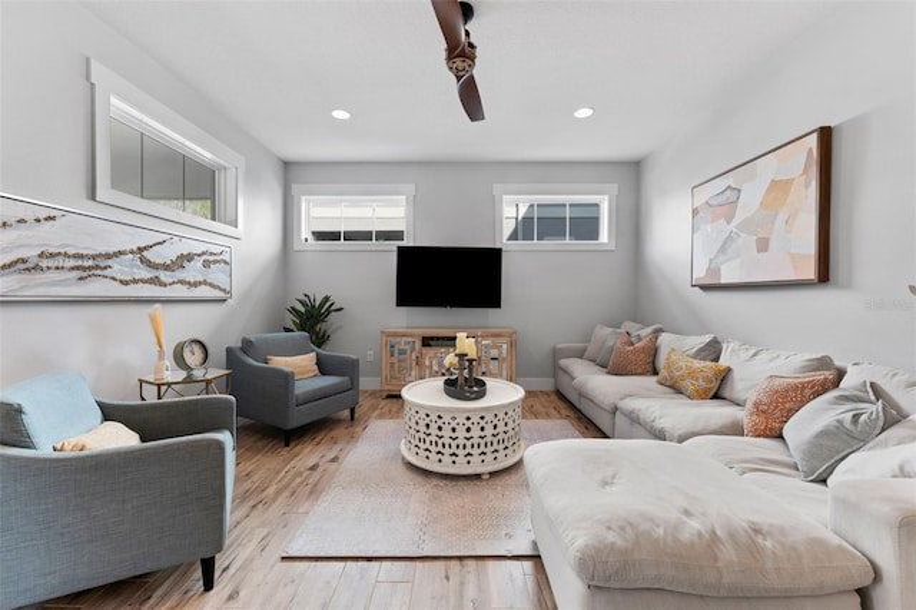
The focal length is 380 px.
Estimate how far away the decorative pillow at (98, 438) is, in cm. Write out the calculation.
Edge pixels: (54, 445), (139, 435)
Real size ≈ 35.6 cm
Size in pixels = √((139 − 54)² + (445 − 435)²) = 86 px
Depth = focal length × real size / size in pixels = 380 × 35.6 / 86 = 157.3 cm
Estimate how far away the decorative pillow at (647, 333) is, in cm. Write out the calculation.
Edge pixels: (631, 339), (662, 326)
Real size ≈ 33.1 cm
Size in pixels = √((662 − 631)² + (339 − 326)²) = 34 px
Depth = focal length × real size / size in pixels = 380 × 33.1 / 34 = 369.9 cm
